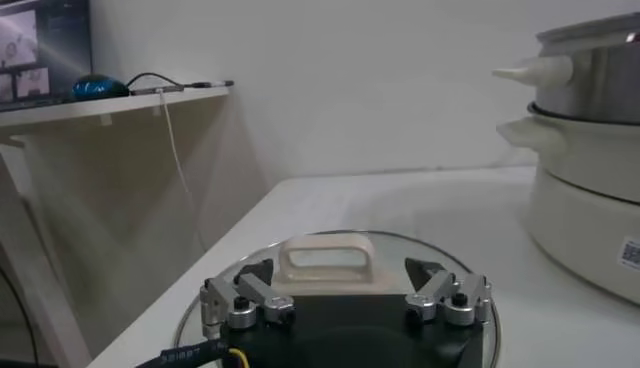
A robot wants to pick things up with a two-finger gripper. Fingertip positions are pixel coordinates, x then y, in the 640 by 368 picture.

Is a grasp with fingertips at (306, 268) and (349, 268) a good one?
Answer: No

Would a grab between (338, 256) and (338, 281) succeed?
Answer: Yes

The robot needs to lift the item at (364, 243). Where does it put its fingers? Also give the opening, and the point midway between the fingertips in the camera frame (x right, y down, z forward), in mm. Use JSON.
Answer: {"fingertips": [[322, 281], [333, 256]], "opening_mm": 42, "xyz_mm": [8, 74, 311]}

